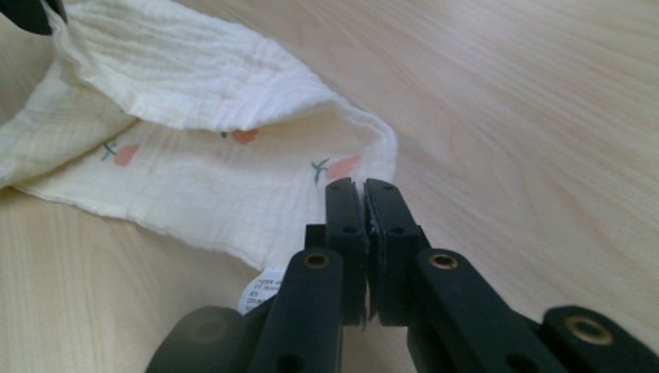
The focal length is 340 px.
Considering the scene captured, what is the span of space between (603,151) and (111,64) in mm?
253

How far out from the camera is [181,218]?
16.6cm

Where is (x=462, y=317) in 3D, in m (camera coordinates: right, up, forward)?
(0.021, -0.021, 0.053)

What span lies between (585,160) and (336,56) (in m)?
0.147

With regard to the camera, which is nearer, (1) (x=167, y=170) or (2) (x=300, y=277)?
(2) (x=300, y=277)

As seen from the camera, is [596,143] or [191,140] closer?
[596,143]

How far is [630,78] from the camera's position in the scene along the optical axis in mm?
171

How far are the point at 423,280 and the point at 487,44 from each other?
18.6cm

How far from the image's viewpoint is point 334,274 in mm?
65

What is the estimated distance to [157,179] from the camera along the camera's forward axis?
0.183 m

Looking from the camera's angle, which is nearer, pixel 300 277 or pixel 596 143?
pixel 300 277

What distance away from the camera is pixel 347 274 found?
0.252 feet

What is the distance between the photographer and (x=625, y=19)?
0.633 feet

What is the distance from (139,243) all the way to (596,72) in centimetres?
25.0

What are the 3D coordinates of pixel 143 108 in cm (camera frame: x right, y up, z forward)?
(-10.3, 4.3, 18.6)

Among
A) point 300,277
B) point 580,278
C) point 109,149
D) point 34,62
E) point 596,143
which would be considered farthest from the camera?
point 34,62

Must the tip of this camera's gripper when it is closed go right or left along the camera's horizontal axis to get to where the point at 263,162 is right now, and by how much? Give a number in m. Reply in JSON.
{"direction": "left", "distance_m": 0.042}

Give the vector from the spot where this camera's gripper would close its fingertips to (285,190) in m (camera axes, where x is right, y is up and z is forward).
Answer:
(-0.030, 0.004, 0.050)

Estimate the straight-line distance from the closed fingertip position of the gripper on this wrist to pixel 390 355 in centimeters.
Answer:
5.8

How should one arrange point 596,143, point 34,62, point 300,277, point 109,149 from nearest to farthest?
point 300,277 → point 596,143 → point 109,149 → point 34,62

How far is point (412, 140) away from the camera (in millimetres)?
172

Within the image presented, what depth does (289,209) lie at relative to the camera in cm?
15.3

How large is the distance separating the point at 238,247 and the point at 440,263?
0.324ft

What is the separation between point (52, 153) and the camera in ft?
0.642

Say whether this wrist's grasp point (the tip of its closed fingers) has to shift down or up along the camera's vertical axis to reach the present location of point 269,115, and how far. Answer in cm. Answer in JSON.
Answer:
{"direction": "up", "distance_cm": 4.0}

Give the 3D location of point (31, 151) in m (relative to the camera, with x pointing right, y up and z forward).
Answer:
(-0.172, 0.020, 0.194)

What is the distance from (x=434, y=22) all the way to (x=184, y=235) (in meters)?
0.198
